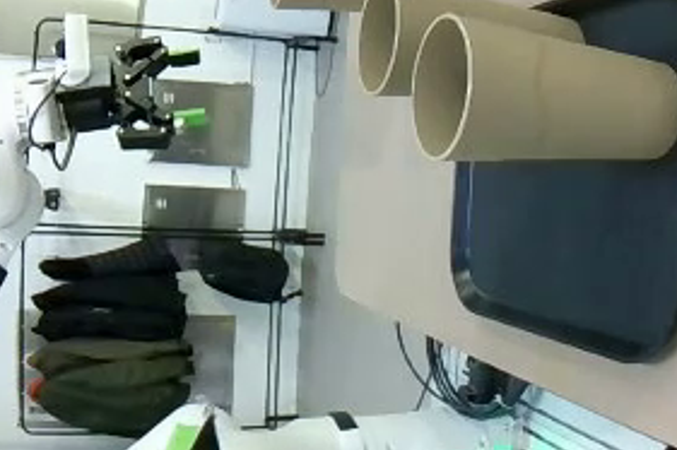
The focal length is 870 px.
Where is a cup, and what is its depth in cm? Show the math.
Pixel: (502, 92)
Edges: (548, 37), (548, 157)
Span in the image = 157 − 37 = 120 px
Real span ≈ 7.1 cm
Distance = focal length × real span / span in the image = 870 × 7.1 / 120 = 51.5 cm
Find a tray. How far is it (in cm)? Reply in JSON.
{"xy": [572, 253], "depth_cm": 65.7}
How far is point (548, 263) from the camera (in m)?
0.691
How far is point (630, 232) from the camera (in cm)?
59.0
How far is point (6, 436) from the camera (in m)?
3.934
